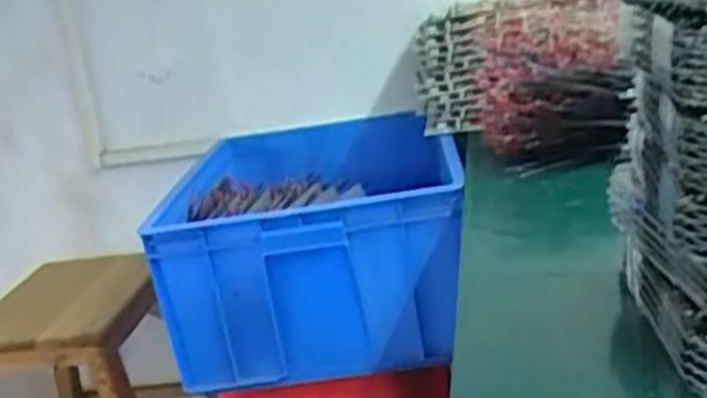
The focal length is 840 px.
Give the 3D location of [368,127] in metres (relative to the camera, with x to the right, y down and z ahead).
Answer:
(0.024, -0.115, 1.346)

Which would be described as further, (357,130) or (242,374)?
(357,130)

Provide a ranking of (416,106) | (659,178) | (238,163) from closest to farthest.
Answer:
(659,178) < (416,106) < (238,163)

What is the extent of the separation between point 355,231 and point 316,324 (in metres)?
0.137

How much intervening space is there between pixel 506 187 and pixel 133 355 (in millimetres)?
945

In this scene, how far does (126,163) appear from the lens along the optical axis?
155.6 centimetres

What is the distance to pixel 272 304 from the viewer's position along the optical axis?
1.042m

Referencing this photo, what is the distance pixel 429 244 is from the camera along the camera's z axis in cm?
102.4

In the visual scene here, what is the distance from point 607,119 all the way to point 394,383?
1.390 feet

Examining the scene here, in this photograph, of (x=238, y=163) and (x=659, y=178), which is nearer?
(x=659, y=178)

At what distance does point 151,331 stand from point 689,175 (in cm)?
132.3

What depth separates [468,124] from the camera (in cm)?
126.2

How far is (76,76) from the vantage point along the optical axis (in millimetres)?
1510

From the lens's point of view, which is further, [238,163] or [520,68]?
[238,163]

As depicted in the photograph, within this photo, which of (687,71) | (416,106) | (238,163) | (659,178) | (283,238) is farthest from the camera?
(238,163)

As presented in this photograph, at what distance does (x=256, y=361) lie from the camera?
1067mm

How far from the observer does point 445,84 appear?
50.37 inches

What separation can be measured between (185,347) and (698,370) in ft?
2.387

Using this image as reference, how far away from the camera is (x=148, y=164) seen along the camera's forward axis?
4.990 feet

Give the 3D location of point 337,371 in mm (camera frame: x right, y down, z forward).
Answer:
(-21, 224, 1080)

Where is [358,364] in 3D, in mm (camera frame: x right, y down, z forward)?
(6, 212, 1070)

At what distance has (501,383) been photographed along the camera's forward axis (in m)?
0.545

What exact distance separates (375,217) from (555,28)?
52.9 centimetres
